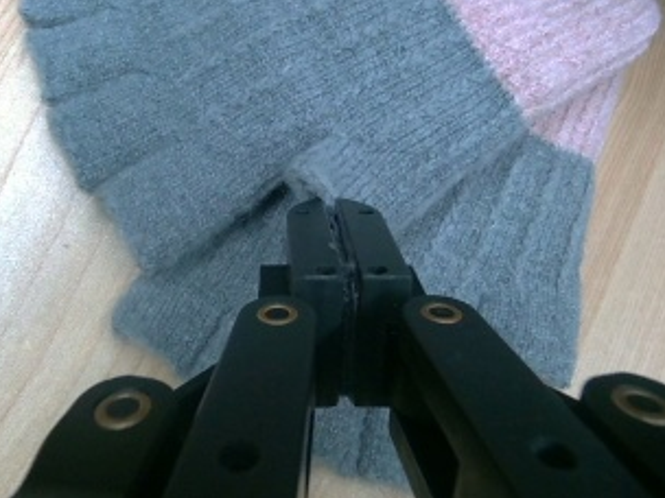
Operator: Check whether point (576, 66) lies at a greater depth than point (184, 420).
Robot: Yes
Operator: does the camera sit more than 61 mm from point (646, 368)
Robot: Yes
Operator: does the camera sit more than 250 mm from the pink cuff at (556, 42)
Robot: No
Operator: Let me know the depth of point (272, 217). A rough figure will do.
Robot: About 111 mm
Operator: the depth at point (379, 319)? A rough figure will do.
Robot: About 83 mm
Operator: What's the distance from my viewpoint to point (591, 232)? A rough figure will do.
Robot: About 157 mm
Operator: distance from camera to point (206, 84)? A rough figure will do.
Robot: About 114 mm
